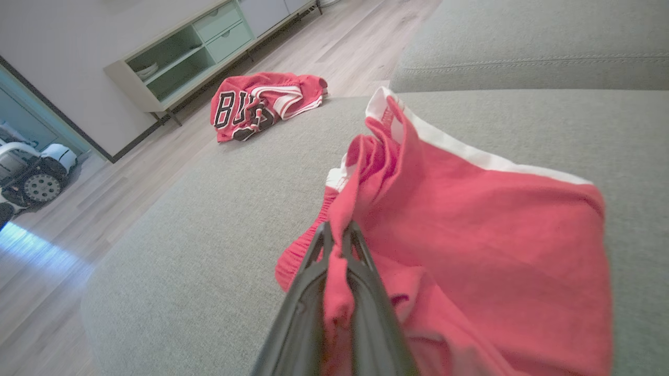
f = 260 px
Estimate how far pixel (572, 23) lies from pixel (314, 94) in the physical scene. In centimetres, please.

39.9 centimetres

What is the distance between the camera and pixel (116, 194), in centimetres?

145.9 centimetres

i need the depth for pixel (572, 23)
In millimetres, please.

352 millimetres

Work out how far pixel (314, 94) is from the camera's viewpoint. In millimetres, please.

438 millimetres

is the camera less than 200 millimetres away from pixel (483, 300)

yes

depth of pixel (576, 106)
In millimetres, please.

226 millimetres

